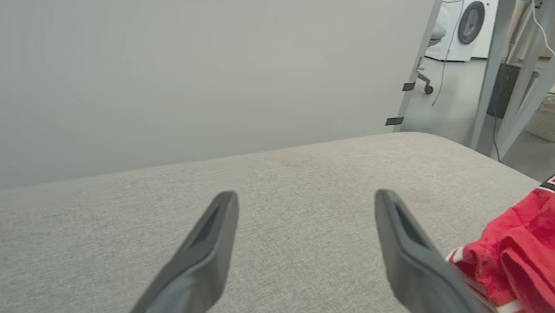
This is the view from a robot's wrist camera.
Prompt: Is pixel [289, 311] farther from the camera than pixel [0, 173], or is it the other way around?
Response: Pixel [0, 173].

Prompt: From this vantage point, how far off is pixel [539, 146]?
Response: Approx. 179.1 cm.

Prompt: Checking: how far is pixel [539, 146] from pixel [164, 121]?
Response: Approx. 200.2 cm.

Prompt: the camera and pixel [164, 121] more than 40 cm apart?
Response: Yes.

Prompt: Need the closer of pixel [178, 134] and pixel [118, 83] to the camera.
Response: Pixel [118, 83].

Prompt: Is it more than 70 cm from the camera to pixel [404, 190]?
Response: No.

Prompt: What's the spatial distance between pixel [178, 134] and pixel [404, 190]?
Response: Approx. 40.2 cm.

